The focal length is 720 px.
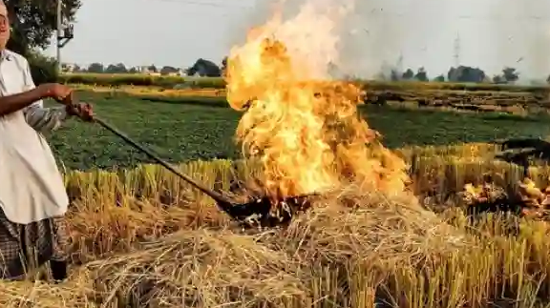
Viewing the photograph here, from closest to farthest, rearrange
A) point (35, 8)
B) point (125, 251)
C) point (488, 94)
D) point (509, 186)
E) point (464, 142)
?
point (125, 251) < point (509, 186) < point (464, 142) < point (488, 94) < point (35, 8)

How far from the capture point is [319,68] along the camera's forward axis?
16.5ft

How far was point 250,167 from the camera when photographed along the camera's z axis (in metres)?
6.75

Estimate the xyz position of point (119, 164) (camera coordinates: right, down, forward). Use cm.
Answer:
(-221, 15, 1044)

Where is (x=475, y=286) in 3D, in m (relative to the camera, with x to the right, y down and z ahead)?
(0.89, 0.59, 3.16)

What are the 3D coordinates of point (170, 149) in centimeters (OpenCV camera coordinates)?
(-178, -8, 1246)

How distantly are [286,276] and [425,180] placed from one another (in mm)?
3708

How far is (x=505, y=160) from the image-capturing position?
731 cm

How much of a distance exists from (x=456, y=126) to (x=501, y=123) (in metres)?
1.09

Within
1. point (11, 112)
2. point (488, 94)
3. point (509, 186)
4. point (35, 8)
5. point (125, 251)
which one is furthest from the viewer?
point (35, 8)

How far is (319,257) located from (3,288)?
4.61ft

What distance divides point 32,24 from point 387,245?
1915 cm

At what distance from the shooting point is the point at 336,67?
527 cm

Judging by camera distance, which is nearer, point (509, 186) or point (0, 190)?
point (0, 190)

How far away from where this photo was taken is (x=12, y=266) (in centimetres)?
353

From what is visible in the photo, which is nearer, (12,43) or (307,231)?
(307,231)

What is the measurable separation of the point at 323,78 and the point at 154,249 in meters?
2.20

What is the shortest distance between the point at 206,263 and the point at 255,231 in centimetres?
80

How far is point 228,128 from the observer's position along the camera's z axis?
52.3ft

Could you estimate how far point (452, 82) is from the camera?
56.9 feet

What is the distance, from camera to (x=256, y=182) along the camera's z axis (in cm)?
598

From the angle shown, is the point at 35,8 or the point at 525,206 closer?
the point at 525,206

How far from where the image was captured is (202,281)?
118 inches
